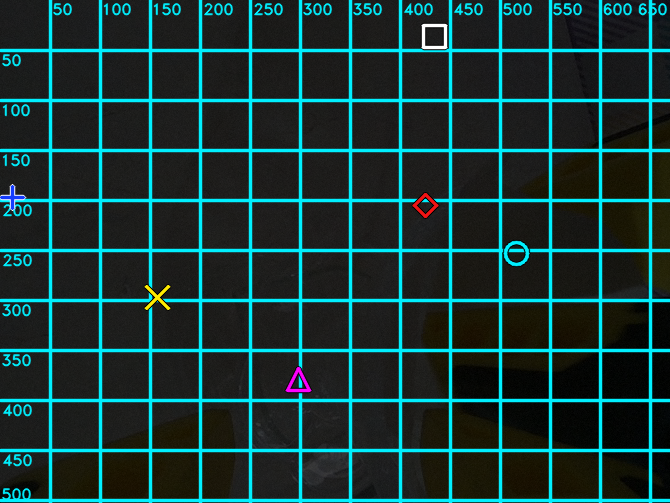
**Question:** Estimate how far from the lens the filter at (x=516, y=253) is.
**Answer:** 14 cm

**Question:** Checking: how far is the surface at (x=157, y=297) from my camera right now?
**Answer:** 23 cm

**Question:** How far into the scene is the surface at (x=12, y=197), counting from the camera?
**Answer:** 20 cm

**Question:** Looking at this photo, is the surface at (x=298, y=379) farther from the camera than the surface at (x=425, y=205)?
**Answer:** no

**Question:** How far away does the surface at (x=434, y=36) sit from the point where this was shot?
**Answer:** 41 cm

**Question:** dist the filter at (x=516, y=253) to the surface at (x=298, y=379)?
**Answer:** 17 cm

